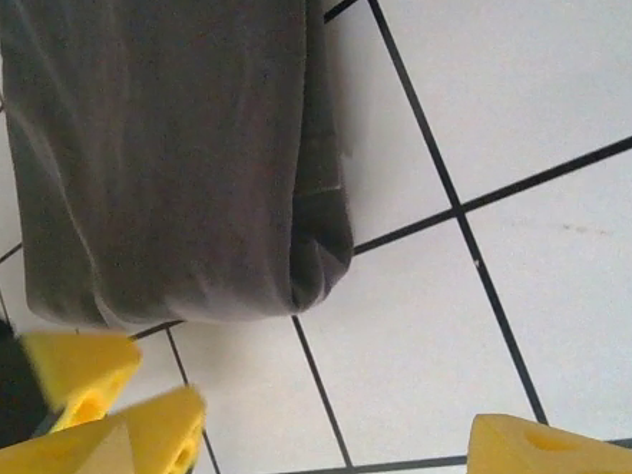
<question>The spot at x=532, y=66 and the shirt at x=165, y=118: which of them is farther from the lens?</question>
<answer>the shirt at x=165, y=118</answer>
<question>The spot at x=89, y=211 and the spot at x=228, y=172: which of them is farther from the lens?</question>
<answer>the spot at x=89, y=211</answer>
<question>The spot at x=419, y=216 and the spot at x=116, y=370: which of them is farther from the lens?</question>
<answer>the spot at x=419, y=216</answer>
